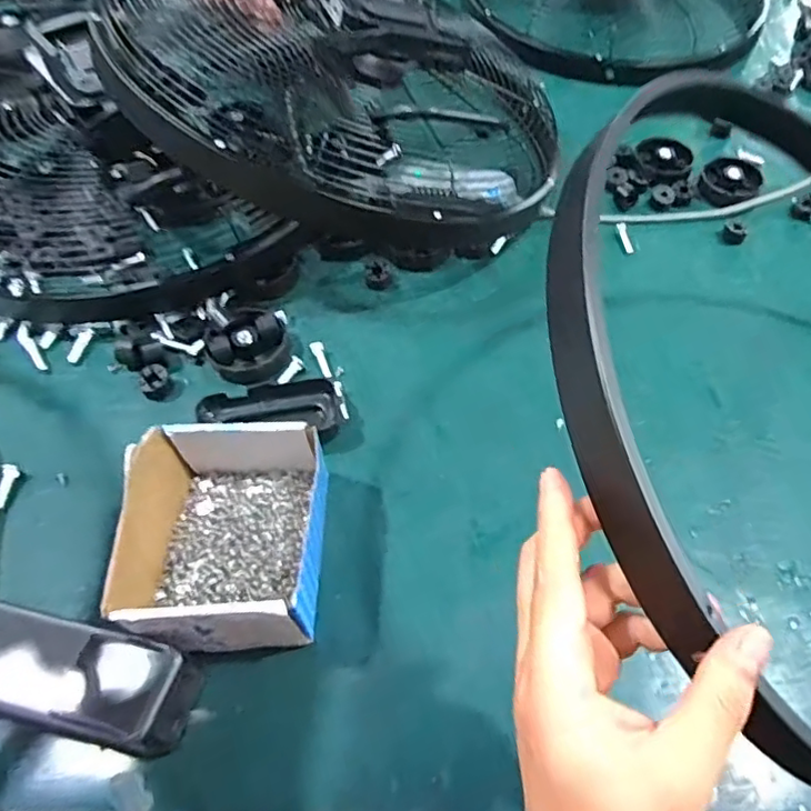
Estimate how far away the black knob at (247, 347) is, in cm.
53.8
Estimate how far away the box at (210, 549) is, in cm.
42.9
